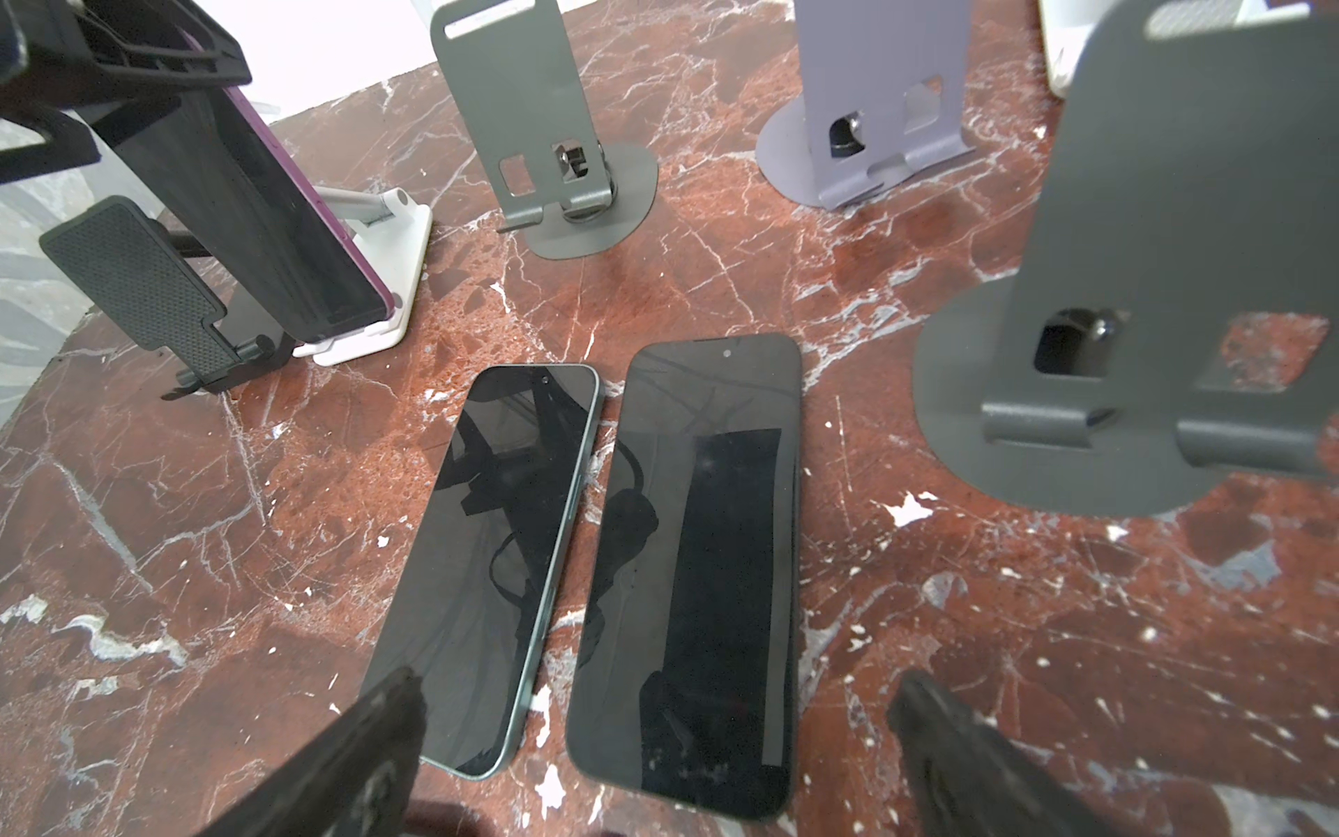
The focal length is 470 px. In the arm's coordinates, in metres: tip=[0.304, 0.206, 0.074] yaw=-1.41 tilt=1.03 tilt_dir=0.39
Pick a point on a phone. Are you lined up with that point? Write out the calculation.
Phone: at (681, 710)
Spot straight below the gripper: (715, 697)
Error right in the picture ≈ -0.011 m
Error up in the picture ≈ -0.003 m
Picture right, in the arm's axes = (cos(yaw), sin(yaw)) = (cos(-1.41), sin(-1.41)) = (0.160, -0.987)
Picture up, in the arm's axes = (-sin(yaw), cos(yaw)) = (0.987, 0.160)
Move = error right × picture right + error up × picture up = -0.011 × (0.160, -0.987) + (-0.003) × (0.987, 0.160) = (-0.005, 0.010) m
New position = tip + move = (0.304, 0.206) + (-0.005, 0.010) = (0.299, 0.216) m
Length of the move = √((-0.005)² + 0.010²) = 0.011 m
Lined up (within 0.02 m)? 0.011 < 0.02, so yes
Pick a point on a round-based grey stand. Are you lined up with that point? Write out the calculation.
Round-based grey stand: at (555, 239)
Spot straight below the gripper: (715, 697)
Error right in the picture ≈ -0.076 m
Error up in the picture ≈ 0.215 m
Picture right, in the arm's axes = (cos(yaw), sin(yaw)) = (cos(-1.41), sin(-1.41)) = (0.160, -0.987)
Picture up, in the arm's axes = (-sin(yaw), cos(yaw)) = (0.987, 0.160)
Move = error right × picture right + error up × picture up = -0.076 × (0.160, -0.987) + 0.215 × (0.987, 0.160) = (0.200, 0.109) m
New position = tip + move = (0.304, 0.206) + (0.200, 0.109) = (0.504, 0.315) m
Length of the move = √(0.200² + 0.109²) = 0.228 m
Lined up (within 0.02 m)? 0.228 ≥ 0.02, so no
